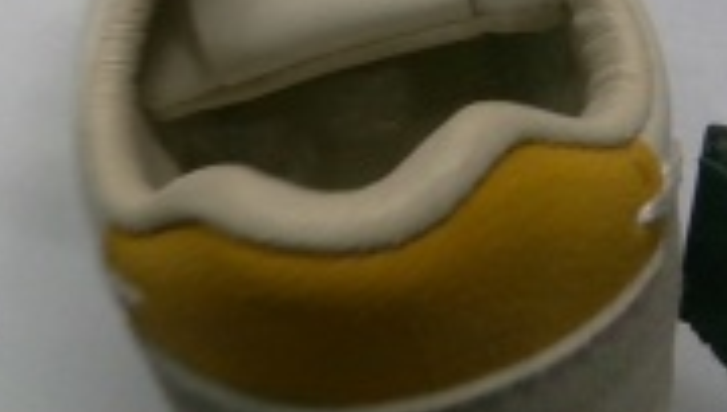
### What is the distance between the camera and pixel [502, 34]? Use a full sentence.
Relative to the camera, pixel [502, 34] sits at a depth of 105 mm.

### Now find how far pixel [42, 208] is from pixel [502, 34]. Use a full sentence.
A string stretched from pixel [502, 34] to pixel [42, 208] would measure 87 mm.

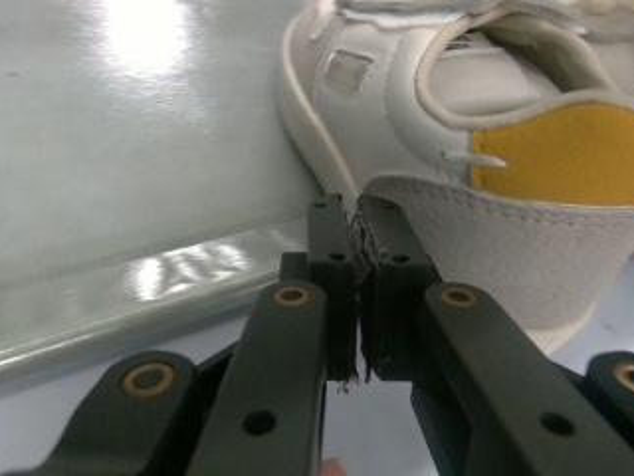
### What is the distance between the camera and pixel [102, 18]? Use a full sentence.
Relative to the camera, pixel [102, 18] sits at a depth of 178 mm.

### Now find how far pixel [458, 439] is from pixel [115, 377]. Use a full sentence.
A string stretched from pixel [115, 377] to pixel [458, 439] would measure 51 mm.

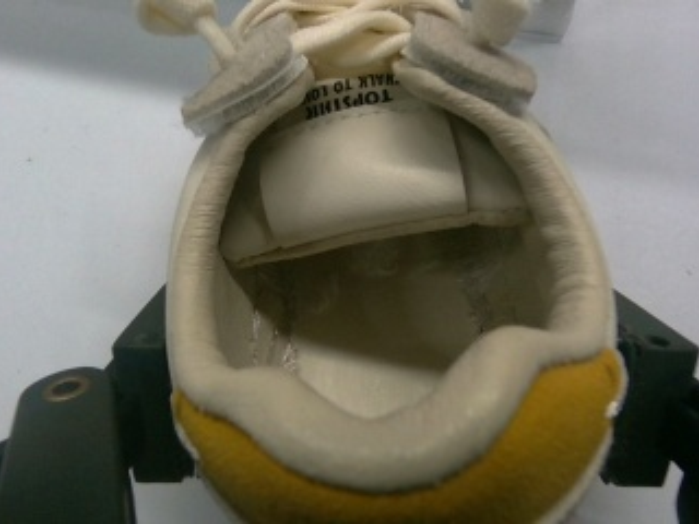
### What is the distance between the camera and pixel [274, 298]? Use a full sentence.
Relative to the camera, pixel [274, 298] sits at a depth of 81 mm.

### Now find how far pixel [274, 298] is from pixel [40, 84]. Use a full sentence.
A string stretched from pixel [40, 84] to pixel [274, 298] would measure 153 mm.

